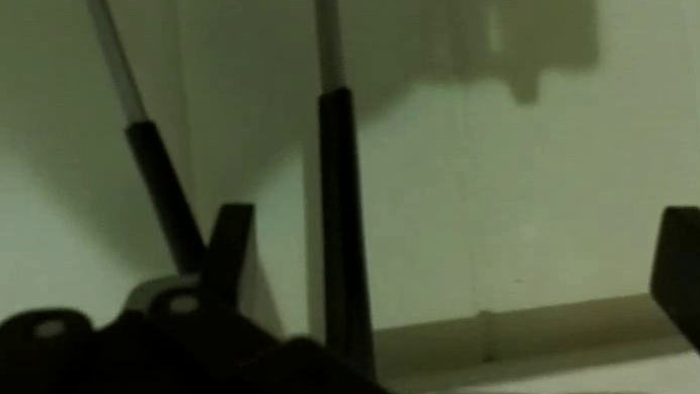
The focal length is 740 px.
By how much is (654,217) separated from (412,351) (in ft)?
0.29

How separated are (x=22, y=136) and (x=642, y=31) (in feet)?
0.63

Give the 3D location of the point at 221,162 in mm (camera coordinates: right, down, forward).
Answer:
(-37, -10, 211)

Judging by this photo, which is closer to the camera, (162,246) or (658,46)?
(162,246)

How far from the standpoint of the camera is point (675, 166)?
244 mm

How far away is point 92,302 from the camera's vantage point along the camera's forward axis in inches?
8.02

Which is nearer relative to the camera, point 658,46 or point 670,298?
point 670,298

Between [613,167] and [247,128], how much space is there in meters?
0.12

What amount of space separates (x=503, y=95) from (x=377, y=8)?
0.156ft

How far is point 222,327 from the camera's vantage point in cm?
11.0

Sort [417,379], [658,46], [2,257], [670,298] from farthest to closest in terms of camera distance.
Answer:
[658,46] > [417,379] > [2,257] > [670,298]

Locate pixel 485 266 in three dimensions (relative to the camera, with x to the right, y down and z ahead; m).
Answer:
(0.041, 0.021, 0.230)

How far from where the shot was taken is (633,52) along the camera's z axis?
24.0 centimetres

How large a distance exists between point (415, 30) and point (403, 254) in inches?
2.65

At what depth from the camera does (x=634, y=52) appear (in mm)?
240

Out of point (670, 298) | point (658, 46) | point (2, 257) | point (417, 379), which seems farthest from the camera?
point (658, 46)

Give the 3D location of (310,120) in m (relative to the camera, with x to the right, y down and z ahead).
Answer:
(-0.012, -0.023, 0.216)

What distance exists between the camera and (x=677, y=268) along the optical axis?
0.16 meters

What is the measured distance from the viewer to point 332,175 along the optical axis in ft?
0.71

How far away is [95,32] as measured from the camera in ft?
0.66

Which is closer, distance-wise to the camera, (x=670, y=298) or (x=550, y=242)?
(x=670, y=298)

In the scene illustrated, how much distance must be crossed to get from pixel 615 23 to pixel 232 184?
0.432ft

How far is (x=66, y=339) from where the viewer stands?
10.4 centimetres
